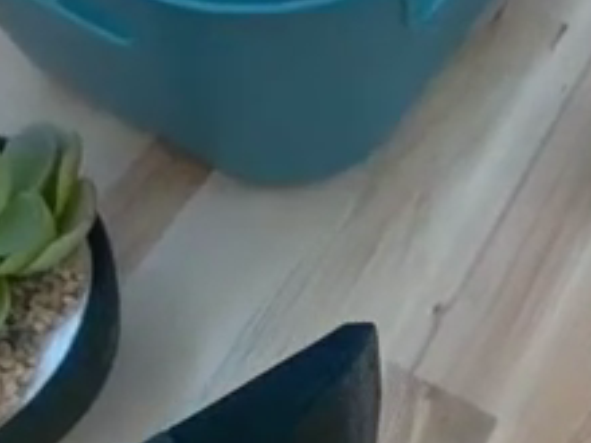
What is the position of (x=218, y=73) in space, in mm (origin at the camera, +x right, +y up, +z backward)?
(-19, 40, -245)

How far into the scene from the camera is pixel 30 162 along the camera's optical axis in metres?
0.25

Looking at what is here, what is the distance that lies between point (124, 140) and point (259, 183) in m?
0.05

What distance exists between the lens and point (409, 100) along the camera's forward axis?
0.31m

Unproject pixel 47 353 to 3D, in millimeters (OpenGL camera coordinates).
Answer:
(-60, -33, -243)

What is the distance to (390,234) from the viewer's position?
315 mm

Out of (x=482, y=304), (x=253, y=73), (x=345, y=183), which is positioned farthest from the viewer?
(x=345, y=183)

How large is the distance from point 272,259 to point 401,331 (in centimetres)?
5.2

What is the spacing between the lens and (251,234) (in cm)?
32.0

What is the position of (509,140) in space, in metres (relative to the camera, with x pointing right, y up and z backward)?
(0.082, 0.031, -0.329)

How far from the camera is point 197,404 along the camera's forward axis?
0.29m

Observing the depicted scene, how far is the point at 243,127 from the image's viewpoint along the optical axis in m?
0.28

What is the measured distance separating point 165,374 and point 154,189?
2.73 inches

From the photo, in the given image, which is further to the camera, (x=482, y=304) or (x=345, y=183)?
(x=345, y=183)

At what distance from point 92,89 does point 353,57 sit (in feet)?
0.38

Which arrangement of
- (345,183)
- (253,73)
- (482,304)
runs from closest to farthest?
(253,73)
(482,304)
(345,183)

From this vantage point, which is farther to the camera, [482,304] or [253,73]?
[482,304]

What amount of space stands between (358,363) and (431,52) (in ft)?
0.70

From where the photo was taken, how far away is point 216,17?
216 millimetres

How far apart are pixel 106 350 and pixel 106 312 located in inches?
0.46

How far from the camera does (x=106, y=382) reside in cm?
30.0

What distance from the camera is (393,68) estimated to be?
0.27 metres

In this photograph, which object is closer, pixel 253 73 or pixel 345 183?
pixel 253 73
